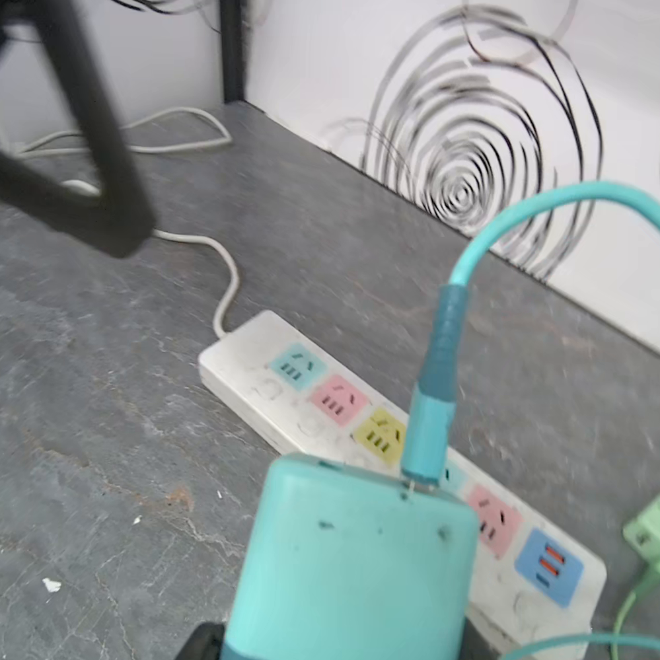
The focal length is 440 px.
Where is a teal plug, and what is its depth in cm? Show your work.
Position in the image: (353, 589)
Edges: (237, 589), (459, 647)
Size in pixels = sqrt((459 - 237)^2 + (647 - 589)^2) = 229 px
True size ≈ 4.0 cm
Distance = focal length * true size / size in pixels = 440 * 4.0 / 229 = 7.7 cm
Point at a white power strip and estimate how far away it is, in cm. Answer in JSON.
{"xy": [291, 391], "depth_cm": 32.7}
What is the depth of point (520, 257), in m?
0.554
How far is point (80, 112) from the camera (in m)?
0.104
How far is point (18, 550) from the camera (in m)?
0.267
